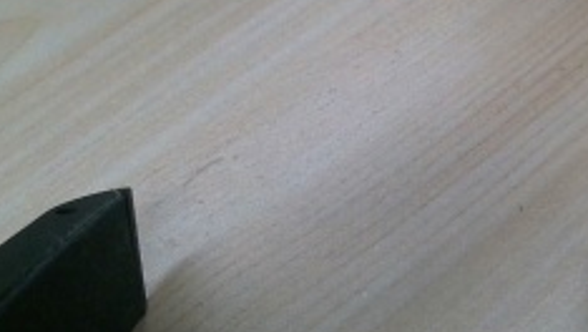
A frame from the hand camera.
Find the distance between the point at <438, 204> and the camera. Reply in plain English.
Seen from the camera, the point at <438, 204> lies at a depth of 10.4 centimetres.
Where along the depth axis is the point at <174, 298>, counting from the camera? Reply in plain English.
The distance from the camera to the point at <174, 298> comes out to 10.3 centimetres.
Please estimate how far the point at <131, 111> lies from the point at <325, 124>. Reply in plain English.
The distance of the point at <131, 111> from the point at <325, 124> is about 4.2 centimetres.
how far is it the point at <1, 162> to the point at <438, 204>
Reply in plain English.
In the real scene, the point at <1, 162> and the point at <438, 204> are separated by 9.1 centimetres, point to point.
From this vantage point, how far off is the point at <375, 132>? Reply in plain English.
From the lens, the point at <375, 132> is about 11.4 centimetres away.
What's the depth to the point at <325, 124>? Reply in plain English.
The estimated depth of the point at <325, 124> from the camera is 11.6 centimetres.
The point at <131, 111> — depth? Reply in plain English.
The z-distance from the camera to the point at <131, 111> is 12.3 centimetres.
Compute the depth of the point at <1, 162> in camera coordinates. Reply in plain English.
The camera sees the point at <1, 162> at a depth of 12.1 centimetres.
